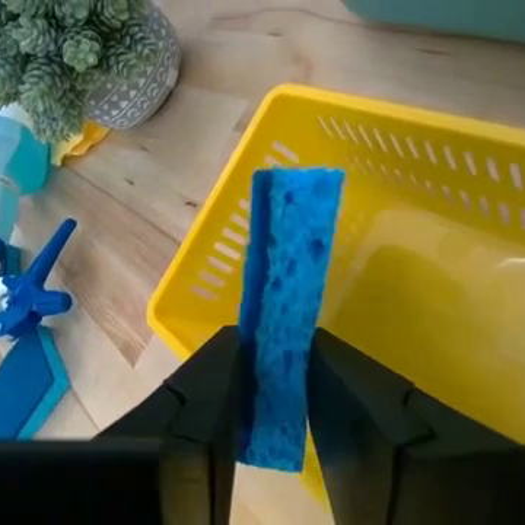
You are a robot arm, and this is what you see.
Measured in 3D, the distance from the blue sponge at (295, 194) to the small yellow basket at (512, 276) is 12.1 centimetres.
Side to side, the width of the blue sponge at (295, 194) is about 1.5 centimetres.
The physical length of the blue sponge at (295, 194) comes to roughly 5.9 centimetres.
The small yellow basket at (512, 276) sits 17.0 centimetres from the camera.
